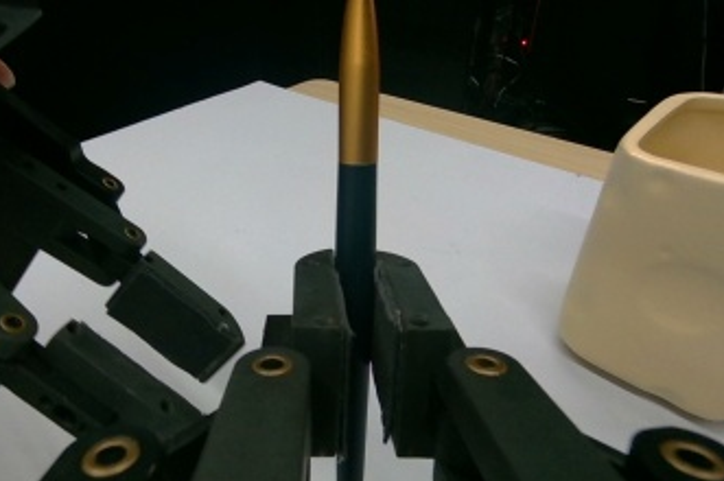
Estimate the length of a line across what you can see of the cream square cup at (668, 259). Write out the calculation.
Actual span ≈ 13.0 cm
Endpoints: (668, 99), (668, 401)
Span in pixels = 401 - 99 = 302 px
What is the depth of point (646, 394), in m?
0.218
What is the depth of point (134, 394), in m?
0.103
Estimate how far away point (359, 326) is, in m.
0.093
